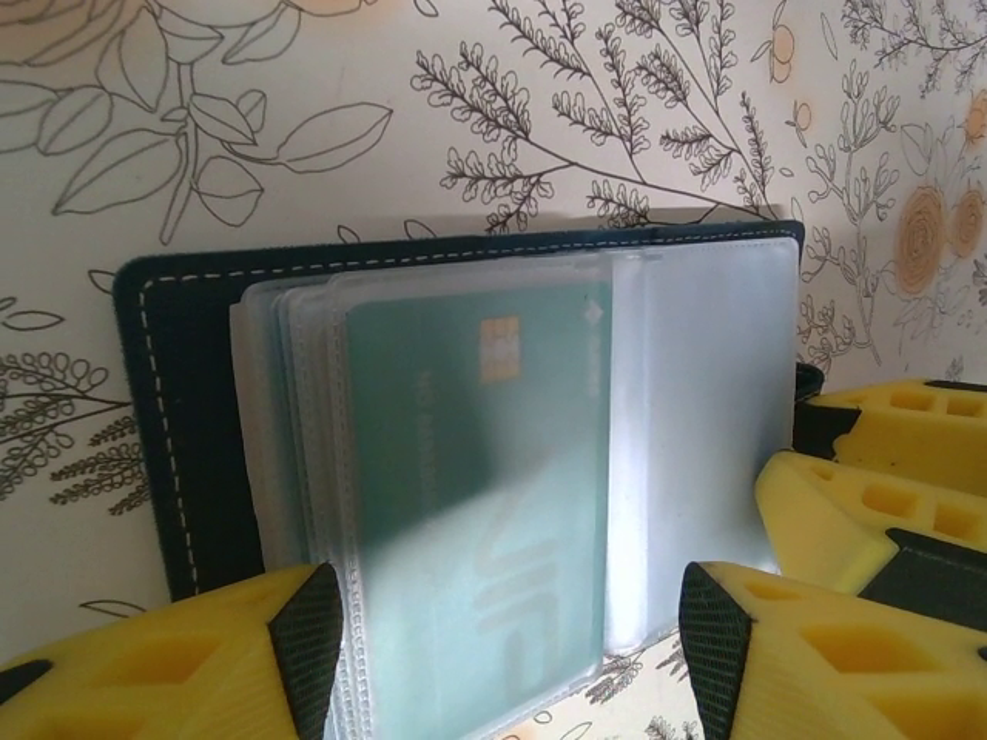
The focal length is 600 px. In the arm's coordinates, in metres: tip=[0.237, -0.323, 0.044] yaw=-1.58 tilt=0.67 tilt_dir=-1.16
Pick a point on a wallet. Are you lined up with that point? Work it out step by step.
Wallet: pixel (509, 427)
Spot straight below the gripper: (457, 551)
Error right in the picture ≈ 0.012 m
Error up in the picture ≈ 0.020 m
Picture right, in the arm's axes = (cos(yaw), sin(yaw)) = (cos(-1.58), sin(-1.58)) = (-0.009, -1.000)
Picture up, in the arm's axes = (-sin(yaw), cos(yaw)) = (1.000, -0.009)
Move = error right * picture right + error up * picture up = 0.012 * (-0.009, -1.000) + 0.020 * (1.000, -0.009) = (0.020, -0.012) m
New position = tip + move = (0.237, -0.323) + (0.020, -0.012) = (0.257, -0.335) m
Length of the move = sqrt(0.020^2 + (-0.012)^2) = 0.023 m
Lined up (within 0.02 m)? 0.023 >= 0.02, so no
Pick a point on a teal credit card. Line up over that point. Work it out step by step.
Teal credit card: pixel (481, 389)
Spot straight below the gripper: (457, 551)
Error right in the picture ≈ 0.006 m
Error up in the picture ≈ 0.028 m
Picture right, in the arm's axes = (cos(yaw), sin(yaw)) = (cos(-1.58), sin(-1.58)) = (-0.009, -1.000)
Picture up, in the arm's axes = (-sin(yaw), cos(yaw)) = (1.000, -0.009)
Move = error right * picture right + error up * picture up = 0.006 * (-0.009, -1.000) + 0.028 * (1.000, -0.009) = (0.028, -0.006) m
New position = tip + move = (0.237, -0.323) + (0.028, -0.006) = (0.265, -0.329) m
Length of the move = sqrt(0.028^2 + (-0.006)^2) = 0.029 m
Lined up before the move (within 0.02 m)? 0.029 >= 0.02, so no
